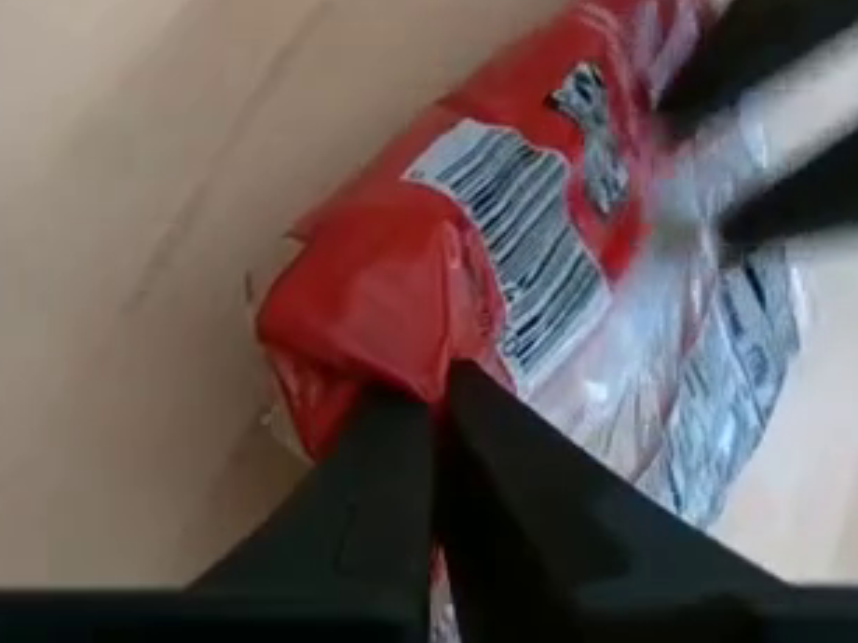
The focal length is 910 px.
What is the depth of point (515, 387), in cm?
12.0
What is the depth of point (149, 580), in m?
0.118
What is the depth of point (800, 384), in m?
0.223
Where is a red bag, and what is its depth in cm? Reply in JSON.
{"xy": [468, 247], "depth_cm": 11.4}
